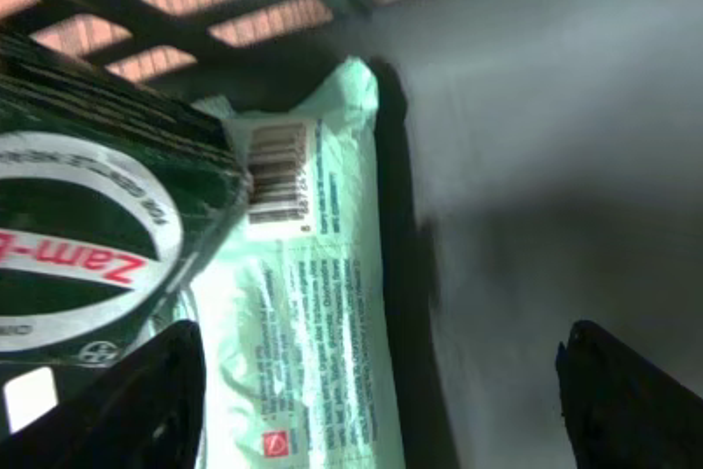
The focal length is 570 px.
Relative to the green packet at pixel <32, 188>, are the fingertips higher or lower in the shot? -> Lower
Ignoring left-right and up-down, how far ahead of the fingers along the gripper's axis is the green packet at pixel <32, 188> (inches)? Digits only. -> 0.4
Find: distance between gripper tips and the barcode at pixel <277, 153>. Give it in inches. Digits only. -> 2.0
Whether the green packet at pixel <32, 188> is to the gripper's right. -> No
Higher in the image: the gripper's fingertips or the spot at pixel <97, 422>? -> The gripper's fingertips
